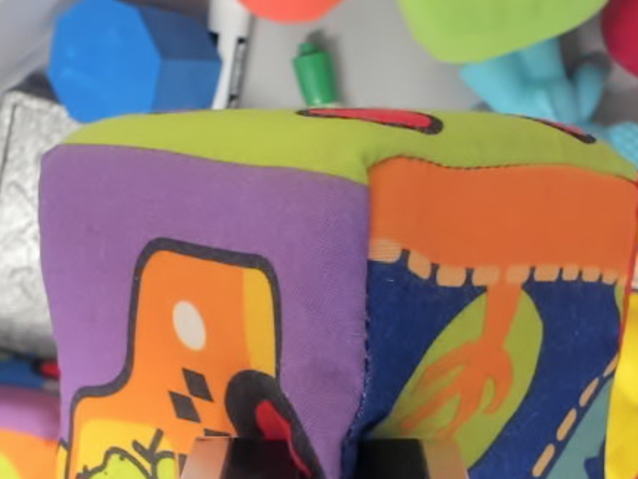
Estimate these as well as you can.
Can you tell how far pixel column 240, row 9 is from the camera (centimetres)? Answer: Roughly 33.9 cm
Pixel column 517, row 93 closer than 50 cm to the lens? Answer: Yes
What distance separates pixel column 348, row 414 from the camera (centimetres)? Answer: Roughly 10.1 cm
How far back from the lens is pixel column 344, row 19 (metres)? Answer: Roughly 0.348 m
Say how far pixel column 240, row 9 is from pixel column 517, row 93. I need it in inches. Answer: Roughly 5.0 in
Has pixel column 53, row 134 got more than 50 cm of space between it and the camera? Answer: No
